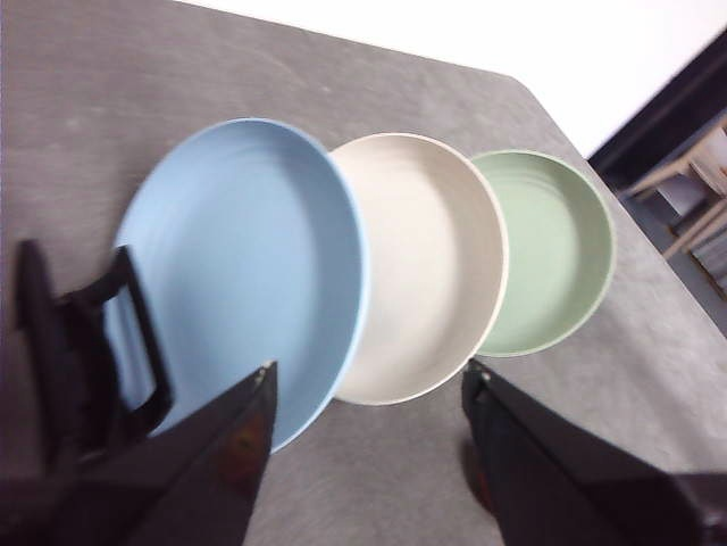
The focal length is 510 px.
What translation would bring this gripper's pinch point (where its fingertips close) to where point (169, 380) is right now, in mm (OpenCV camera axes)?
(-113, 33, 156)

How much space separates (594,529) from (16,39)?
1.979 feet

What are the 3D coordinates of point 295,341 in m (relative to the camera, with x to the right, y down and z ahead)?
(-0.044, 0.039, 0.297)

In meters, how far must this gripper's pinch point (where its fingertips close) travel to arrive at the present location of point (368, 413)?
0.306

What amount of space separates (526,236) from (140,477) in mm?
456

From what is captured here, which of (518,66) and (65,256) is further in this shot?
(518,66)

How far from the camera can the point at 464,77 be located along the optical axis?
3.146ft

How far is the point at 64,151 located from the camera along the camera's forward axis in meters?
0.436

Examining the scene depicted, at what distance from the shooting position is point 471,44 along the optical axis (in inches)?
37.51

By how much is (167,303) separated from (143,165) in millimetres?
183

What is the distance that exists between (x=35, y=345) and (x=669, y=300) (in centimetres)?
84.8

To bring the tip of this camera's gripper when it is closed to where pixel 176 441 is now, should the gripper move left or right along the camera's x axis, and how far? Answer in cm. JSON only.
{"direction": "left", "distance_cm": 3.4}

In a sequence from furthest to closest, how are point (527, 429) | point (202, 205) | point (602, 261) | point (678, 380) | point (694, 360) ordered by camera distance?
point (694, 360) > point (678, 380) > point (602, 261) > point (202, 205) > point (527, 429)

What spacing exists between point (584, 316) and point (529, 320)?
0.049 meters

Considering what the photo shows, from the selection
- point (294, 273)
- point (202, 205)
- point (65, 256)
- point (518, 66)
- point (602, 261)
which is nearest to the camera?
point (294, 273)

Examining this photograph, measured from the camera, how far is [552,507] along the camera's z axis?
0.280ft

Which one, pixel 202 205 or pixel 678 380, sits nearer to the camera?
pixel 202 205

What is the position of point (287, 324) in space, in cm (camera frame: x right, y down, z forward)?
(-5.0, 3.0, 30.3)

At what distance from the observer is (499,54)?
1.006 meters

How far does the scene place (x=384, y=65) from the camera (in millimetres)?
821

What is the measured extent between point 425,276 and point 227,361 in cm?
15.4

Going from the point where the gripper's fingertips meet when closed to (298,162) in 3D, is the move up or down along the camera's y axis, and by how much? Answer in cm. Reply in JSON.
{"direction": "up", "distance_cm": 9.4}

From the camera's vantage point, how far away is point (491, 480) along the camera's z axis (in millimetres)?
113

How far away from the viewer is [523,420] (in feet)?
0.319

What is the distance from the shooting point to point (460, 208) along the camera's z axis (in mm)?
374

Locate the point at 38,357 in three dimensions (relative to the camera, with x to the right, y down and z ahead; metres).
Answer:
(-0.187, 0.047, 0.290)
